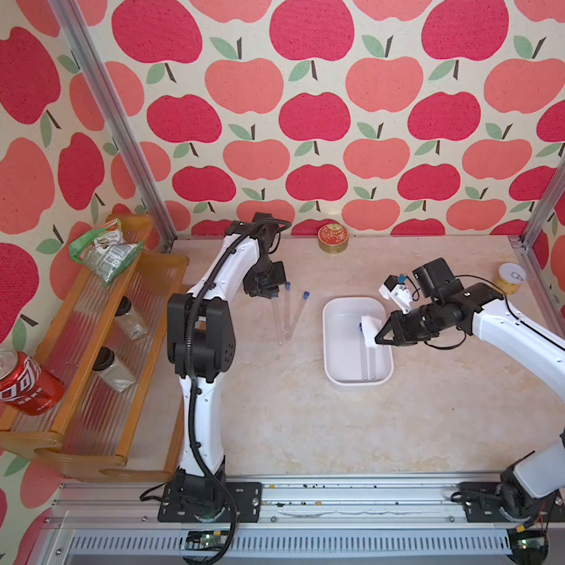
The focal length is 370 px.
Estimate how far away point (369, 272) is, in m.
1.148
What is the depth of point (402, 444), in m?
0.832
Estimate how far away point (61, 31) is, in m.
0.772
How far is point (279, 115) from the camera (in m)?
0.964
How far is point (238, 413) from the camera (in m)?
0.870
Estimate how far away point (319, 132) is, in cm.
99.9
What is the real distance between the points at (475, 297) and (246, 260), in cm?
40.3
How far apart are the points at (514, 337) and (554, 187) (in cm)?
74.9
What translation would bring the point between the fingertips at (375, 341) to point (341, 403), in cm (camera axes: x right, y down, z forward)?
-7.2, 16.0, 7.2
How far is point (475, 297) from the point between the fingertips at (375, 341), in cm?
26.7
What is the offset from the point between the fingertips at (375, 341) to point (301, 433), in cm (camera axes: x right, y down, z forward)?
-16.2, 21.3, 3.1
